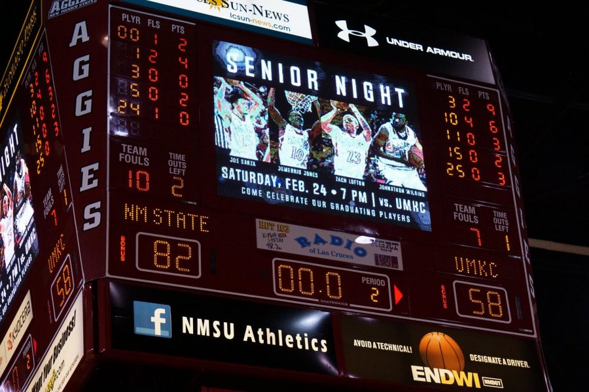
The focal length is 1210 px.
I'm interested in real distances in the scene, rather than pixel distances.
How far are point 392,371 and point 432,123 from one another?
2061 mm

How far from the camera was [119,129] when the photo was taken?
7.61 metres

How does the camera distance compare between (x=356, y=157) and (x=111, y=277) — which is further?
(x=356, y=157)

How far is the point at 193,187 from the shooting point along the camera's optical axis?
7691 millimetres

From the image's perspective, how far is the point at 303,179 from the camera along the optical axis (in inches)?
319

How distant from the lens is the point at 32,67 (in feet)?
28.2

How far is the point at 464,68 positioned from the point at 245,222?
270 centimetres

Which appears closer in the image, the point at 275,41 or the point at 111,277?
the point at 111,277

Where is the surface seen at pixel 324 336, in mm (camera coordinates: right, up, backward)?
(189, -889, -7637)

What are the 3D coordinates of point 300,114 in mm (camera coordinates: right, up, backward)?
(43, 569, -8352)

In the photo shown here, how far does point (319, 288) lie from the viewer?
7.80 metres

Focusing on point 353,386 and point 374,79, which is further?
point 374,79

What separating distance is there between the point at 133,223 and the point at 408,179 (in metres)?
2.15

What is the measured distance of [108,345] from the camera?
6.83 metres

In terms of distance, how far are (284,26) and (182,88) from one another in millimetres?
1259

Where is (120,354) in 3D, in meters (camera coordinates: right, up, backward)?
(-0.99, -0.90, -6.85)

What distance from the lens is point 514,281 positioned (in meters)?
8.52

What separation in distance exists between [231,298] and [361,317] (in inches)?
36.6

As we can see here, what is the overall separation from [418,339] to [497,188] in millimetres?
1524

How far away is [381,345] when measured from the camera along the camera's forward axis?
308 inches

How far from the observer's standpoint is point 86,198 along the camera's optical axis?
24.4 feet
